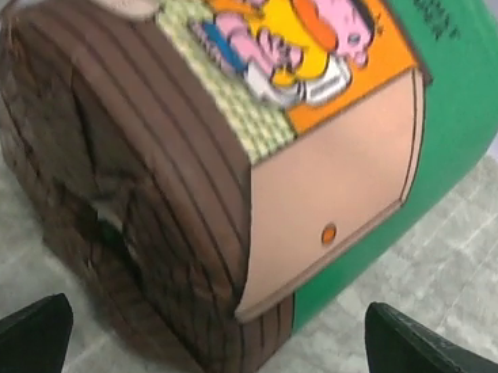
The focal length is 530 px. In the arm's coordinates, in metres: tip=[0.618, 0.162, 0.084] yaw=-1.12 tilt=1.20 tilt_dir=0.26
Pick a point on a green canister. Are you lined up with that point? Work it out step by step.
Green canister: at (251, 151)
Where the gripper would land, going straight down: (214, 313)
Offset right in the image ≈ -0.016 m (measured parallel to the ground, though from here the point appears right of the landing spot)
Offset up in the image ≈ 0.023 m
Image right, in the arm's axes = (cos(yaw), sin(yaw)) = (cos(-1.12), sin(-1.12)) = (0.436, -0.900)
Image up, in the arm's axes = (-sin(yaw), cos(yaw)) = (0.900, 0.436)
Move = offset right * image right + offset up * image up = -0.016 * (0.436, -0.900) + 0.023 * (0.900, 0.436) = (0.014, 0.024) m
Goal = tip + move = (0.618, 0.162) + (0.014, 0.024) = (0.632, 0.186) m
Length of the move = sqrt(0.014^2 + 0.024^2) = 0.028 m
Lined up (within 0.02 m)? 0.028 >= 0.02, so no
